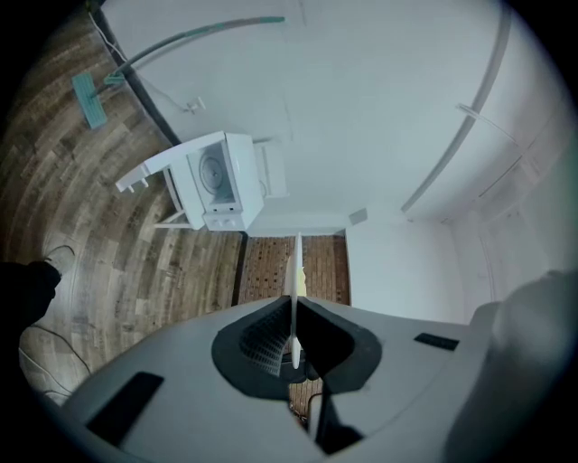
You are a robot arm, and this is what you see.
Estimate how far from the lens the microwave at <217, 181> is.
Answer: Around 70.9 cm.
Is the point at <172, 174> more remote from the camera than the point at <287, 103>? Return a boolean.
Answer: false
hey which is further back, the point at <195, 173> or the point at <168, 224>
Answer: The point at <168, 224>, it's more distant.
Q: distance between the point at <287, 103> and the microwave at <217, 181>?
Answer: Around 58.8 cm, point to point.
